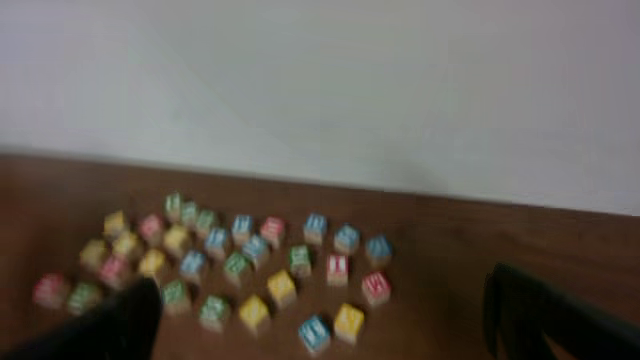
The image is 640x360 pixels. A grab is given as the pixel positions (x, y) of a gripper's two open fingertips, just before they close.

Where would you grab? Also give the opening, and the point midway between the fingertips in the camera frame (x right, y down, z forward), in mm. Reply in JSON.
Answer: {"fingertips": [[226, 258], [254, 287]], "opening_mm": 76, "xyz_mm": [-120, 147, 506]}

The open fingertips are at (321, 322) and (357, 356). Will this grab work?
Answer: No

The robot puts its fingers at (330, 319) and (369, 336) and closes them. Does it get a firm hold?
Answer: Yes

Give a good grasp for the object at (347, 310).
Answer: [[332, 318], [368, 336]]

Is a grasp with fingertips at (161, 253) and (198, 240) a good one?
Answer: Yes

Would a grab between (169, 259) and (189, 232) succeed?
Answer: Yes

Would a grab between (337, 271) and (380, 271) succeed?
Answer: No

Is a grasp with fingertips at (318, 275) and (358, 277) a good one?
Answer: Yes

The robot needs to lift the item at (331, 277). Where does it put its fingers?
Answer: [[321, 273], [355, 273]]

